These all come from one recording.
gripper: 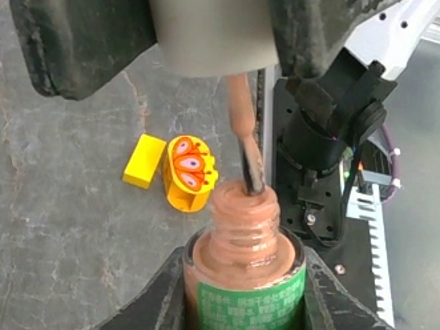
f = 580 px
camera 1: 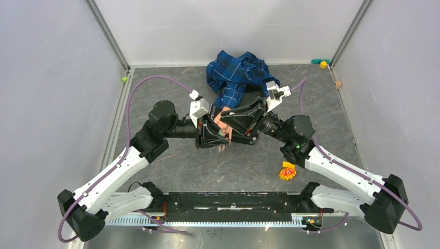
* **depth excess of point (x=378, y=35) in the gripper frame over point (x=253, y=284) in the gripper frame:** 349mm
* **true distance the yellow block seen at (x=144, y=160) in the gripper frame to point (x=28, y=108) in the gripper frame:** 121mm
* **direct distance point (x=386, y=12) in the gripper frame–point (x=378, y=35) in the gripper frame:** 18mm
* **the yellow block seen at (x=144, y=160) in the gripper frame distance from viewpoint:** 529mm
